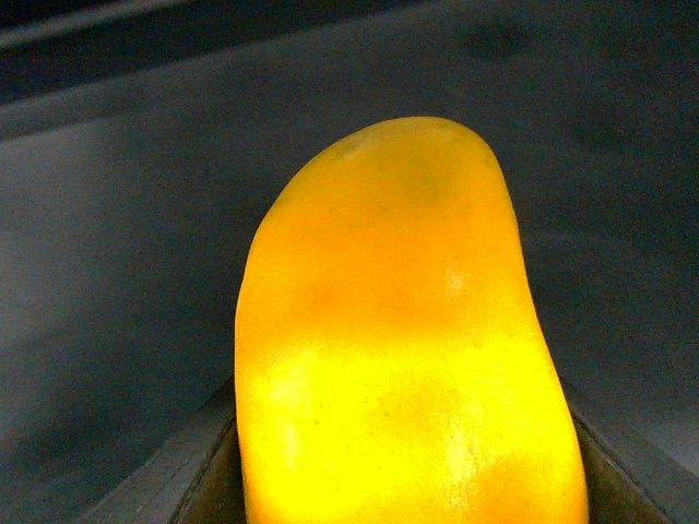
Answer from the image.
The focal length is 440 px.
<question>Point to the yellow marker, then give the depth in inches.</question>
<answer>I don't see any yellow marker in this image.</answer>
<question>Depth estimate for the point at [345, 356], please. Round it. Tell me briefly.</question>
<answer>It's 3 in away.</answer>
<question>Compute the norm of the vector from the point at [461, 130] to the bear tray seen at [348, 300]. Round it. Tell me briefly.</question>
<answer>I can't see the bear tray here.</answer>
